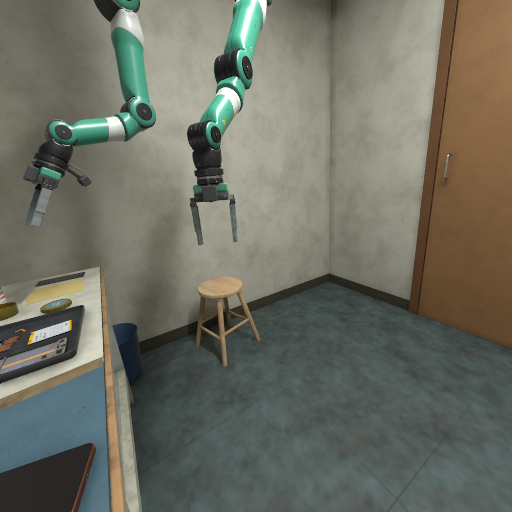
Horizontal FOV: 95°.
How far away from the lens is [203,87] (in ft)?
4.94

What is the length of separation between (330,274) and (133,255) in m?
1.88

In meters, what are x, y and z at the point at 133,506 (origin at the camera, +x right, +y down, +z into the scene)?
(-0.344, 0.703, 0.657)

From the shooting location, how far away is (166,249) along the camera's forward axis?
1587 millimetres

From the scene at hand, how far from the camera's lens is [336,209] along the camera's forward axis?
226.6 centimetres

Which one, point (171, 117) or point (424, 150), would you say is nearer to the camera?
point (171, 117)

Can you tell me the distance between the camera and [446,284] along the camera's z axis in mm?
1603

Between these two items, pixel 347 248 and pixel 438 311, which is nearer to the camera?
pixel 438 311

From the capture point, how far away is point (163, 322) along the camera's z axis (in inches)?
66.03

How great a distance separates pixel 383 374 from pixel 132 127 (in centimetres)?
161.7

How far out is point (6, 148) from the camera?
1.11 meters

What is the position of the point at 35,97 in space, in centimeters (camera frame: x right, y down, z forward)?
(-105.8, -76.1, 112.4)

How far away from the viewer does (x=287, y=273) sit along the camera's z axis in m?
2.21

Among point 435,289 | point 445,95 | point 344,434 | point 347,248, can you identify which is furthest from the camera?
point 347,248

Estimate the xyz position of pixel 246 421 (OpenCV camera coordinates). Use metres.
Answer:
(-0.045, 0.776, 1.099)

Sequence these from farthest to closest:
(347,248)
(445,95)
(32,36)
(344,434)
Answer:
(347,248) > (445,95) > (32,36) > (344,434)

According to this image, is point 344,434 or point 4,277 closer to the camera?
point 344,434

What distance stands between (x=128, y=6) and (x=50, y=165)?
0.51 meters

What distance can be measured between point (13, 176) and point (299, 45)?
206.4 cm

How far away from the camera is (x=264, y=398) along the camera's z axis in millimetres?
1210

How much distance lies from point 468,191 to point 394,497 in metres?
1.57

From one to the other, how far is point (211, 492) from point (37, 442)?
2.755ft

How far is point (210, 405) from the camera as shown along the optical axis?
3.925 ft
